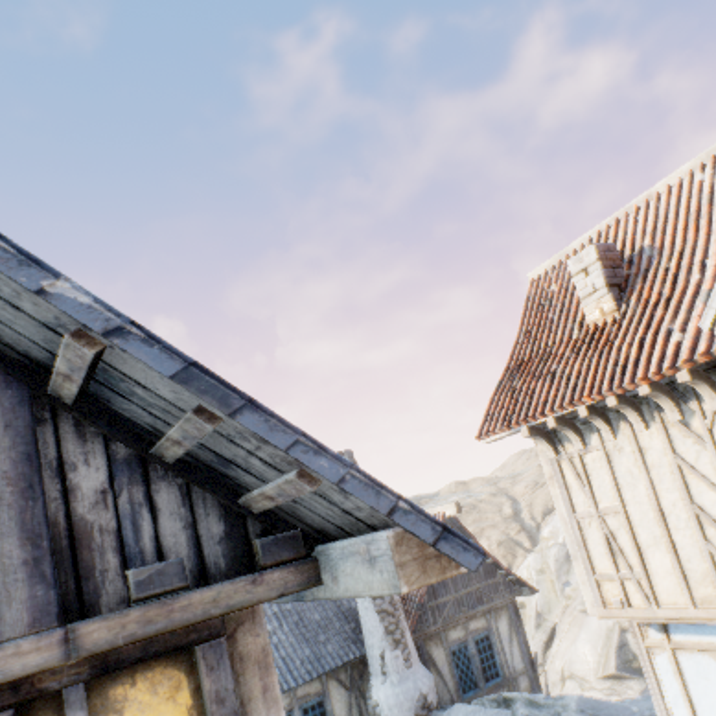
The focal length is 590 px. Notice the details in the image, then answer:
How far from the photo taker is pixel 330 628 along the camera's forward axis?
1472cm

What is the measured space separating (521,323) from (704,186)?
360 cm

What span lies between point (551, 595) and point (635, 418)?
129 ft

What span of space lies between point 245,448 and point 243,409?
204 millimetres

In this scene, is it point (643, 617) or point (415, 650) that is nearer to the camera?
point (643, 617)

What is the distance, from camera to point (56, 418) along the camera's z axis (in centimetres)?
240

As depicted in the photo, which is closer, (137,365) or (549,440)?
(137,365)

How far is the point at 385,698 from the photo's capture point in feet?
43.8

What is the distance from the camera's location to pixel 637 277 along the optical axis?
8756mm

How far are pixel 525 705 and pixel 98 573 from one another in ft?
43.9

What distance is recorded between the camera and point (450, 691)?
1477 cm

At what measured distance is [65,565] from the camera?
2.21 meters

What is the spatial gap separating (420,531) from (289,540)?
2.25ft

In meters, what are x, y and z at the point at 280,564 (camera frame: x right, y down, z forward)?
(-0.35, 0.94, 2.60)

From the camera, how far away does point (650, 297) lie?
26.9 feet

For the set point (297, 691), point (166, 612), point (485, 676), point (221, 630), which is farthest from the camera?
point (485, 676)

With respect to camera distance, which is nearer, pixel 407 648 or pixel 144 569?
pixel 144 569

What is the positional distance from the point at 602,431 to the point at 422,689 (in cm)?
895

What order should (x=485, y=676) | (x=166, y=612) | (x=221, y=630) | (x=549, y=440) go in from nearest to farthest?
(x=166, y=612) < (x=221, y=630) < (x=549, y=440) < (x=485, y=676)

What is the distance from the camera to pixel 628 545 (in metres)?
7.93

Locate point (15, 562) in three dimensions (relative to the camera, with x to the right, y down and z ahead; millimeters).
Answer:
(-1251, 752, 2103)

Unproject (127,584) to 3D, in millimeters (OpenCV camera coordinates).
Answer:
(-921, 912, 2296)

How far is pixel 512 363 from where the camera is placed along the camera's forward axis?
33.8ft
